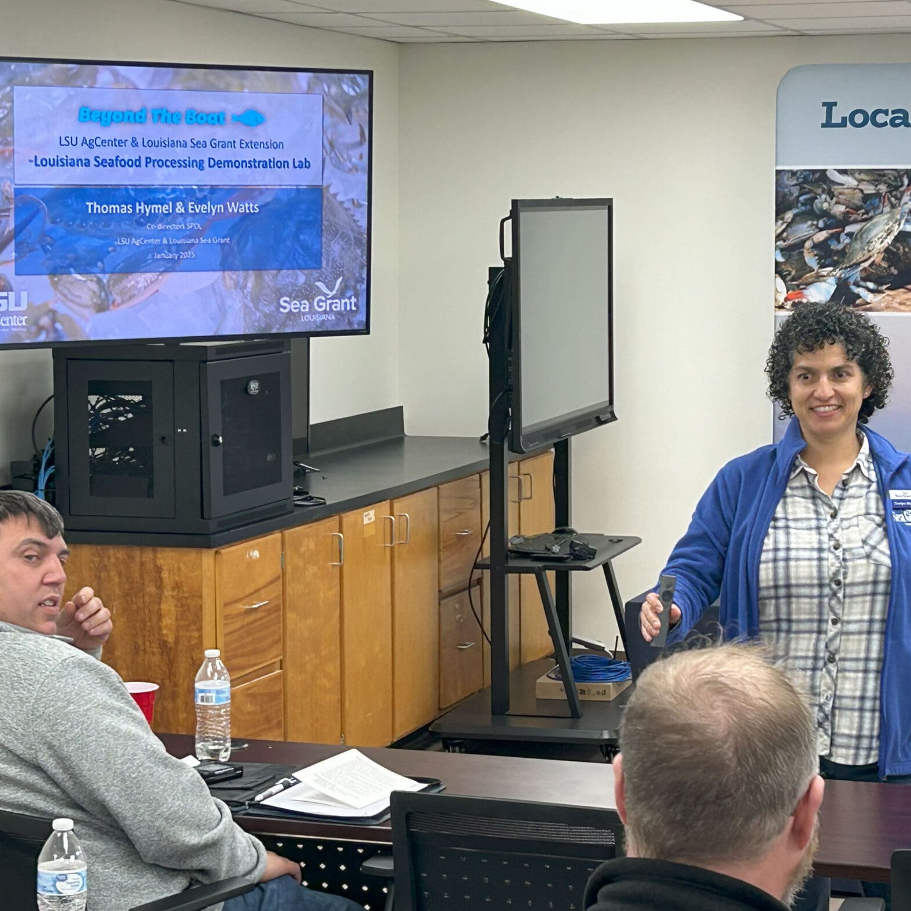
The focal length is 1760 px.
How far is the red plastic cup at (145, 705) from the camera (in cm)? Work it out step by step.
Endpoints: (125, 682), (151, 724)
Physical size ≈ 10.0 cm
Size in the image = √((151 - 125)² + (724 - 682)²) = 49 px
Depth = focal length × physical size / size in the image = 1760 × 10.0 / 49 = 359.2 cm
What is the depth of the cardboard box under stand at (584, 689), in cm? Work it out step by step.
Endpoints: (536, 681), (630, 685)
Physical size ≈ 34.5 cm
Size in the image = √((630 - 536)² + (685 - 681)²) = 94 px
Depth = focal length × physical size / size in the image = 1760 × 34.5 / 94 = 646.0 cm
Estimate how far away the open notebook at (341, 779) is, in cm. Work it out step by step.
Endpoints: (270, 787), (425, 786)
Physical size ≈ 29.5 cm
Size in the image = √((425 - 270)² + (787 - 786)²) = 155 px
Depth = focal length × physical size / size in the image = 1760 × 29.5 / 155 = 335.0 cm
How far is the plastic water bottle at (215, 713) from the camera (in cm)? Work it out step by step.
Endpoints: (213, 648), (212, 763)
Physical size ≈ 23.7 cm
Size in the image = √((213 - 212)² + (763 - 648)²) = 115 px
Depth = focal length × physical size / size in the image = 1760 × 23.7 / 115 = 362.7 cm
